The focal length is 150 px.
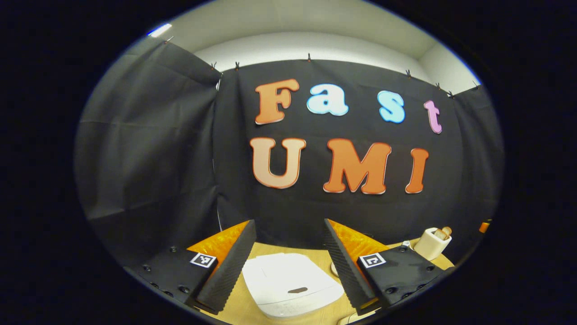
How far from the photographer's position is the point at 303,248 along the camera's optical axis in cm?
75.4

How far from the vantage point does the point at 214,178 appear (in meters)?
0.89

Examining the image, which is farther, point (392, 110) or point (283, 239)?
point (283, 239)

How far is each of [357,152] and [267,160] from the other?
19.71 inches

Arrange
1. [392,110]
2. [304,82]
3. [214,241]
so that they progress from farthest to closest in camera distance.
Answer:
1. [304,82]
2. [392,110]
3. [214,241]

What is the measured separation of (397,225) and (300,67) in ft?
4.24

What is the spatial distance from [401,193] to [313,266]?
62.9 cm

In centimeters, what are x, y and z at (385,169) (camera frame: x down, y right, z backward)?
(3.0, 50.8, -62.8)

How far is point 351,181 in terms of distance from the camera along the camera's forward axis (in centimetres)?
68.3

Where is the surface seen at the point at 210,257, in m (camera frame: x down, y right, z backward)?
(0.070, -0.051, -0.065)

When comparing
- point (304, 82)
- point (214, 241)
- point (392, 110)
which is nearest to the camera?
point (214, 241)

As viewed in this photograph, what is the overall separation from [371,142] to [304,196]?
48.2 centimetres

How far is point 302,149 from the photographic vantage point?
77.1 centimetres

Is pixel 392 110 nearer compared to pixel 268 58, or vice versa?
pixel 392 110

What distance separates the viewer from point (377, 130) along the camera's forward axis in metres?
0.64

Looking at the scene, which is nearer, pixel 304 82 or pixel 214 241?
pixel 214 241

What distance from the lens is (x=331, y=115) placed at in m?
0.72

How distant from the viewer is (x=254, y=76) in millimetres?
862

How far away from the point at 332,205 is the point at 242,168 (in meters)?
0.61

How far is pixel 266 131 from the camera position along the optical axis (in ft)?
2.76

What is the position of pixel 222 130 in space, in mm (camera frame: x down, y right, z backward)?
(-259, -449, -891)

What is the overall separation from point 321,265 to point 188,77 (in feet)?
4.47

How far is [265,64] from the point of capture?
0.84 metres
